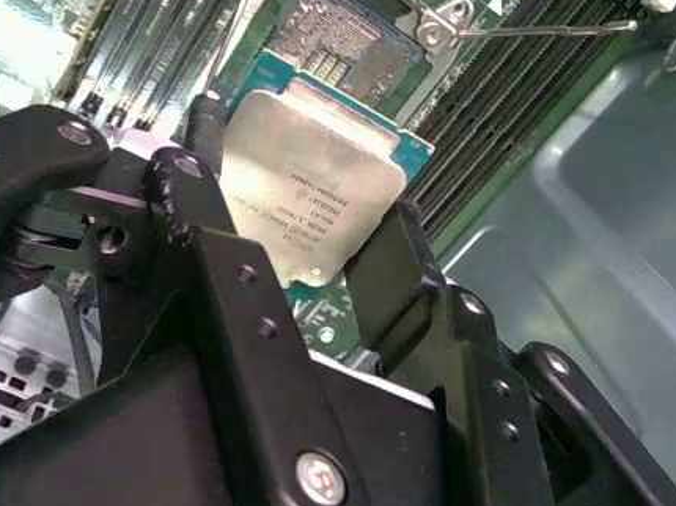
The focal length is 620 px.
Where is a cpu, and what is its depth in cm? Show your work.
Location: (313, 190)
Edges: (226, 134), (376, 226)
Size in the image = √((376 - 226)² + (226 - 134)²) = 176 px
Physical size ≈ 4.1 cm
Distance from the camera = focal length × physical size / size in the image = 620 × 4.1 / 176 = 14.4 cm
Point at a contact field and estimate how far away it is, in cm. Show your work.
Location: (346, 41)
Edges: (285, 5), (405, 78)
Size in the image = √((405 - 285)² + (78 - 5)²) = 140 px
Physical size ≈ 5.2 cm
Distance from the camera = focal length × physical size / size in the image = 620 × 5.2 / 140 = 23.0 cm
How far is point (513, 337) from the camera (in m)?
0.22
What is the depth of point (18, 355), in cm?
31.5
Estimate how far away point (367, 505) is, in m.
0.06
